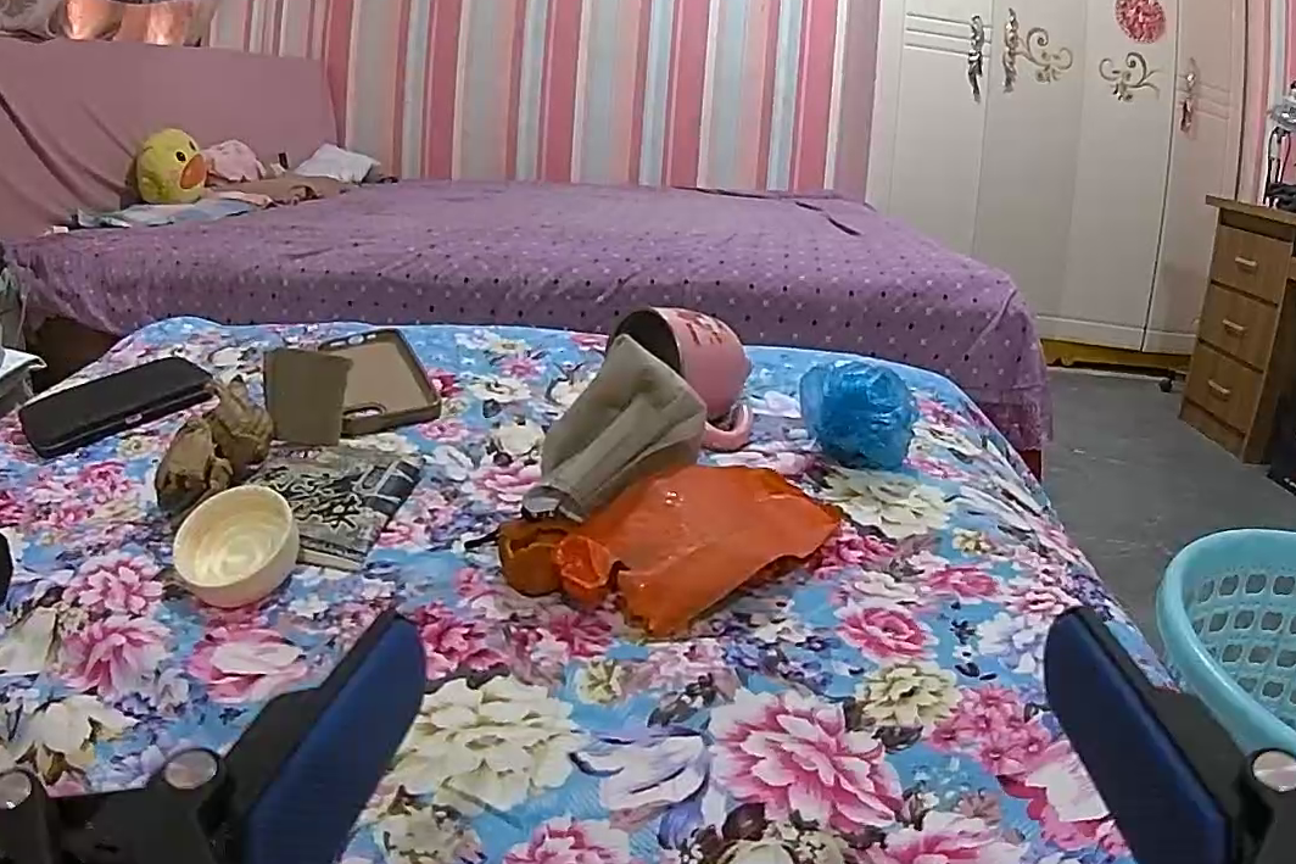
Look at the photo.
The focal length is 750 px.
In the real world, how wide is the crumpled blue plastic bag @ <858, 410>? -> 66 millimetres
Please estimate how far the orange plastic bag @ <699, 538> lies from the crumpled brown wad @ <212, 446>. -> 250 millimetres
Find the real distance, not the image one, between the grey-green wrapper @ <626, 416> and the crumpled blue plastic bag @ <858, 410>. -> 138 millimetres
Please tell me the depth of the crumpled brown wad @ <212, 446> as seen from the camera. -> 312 millimetres
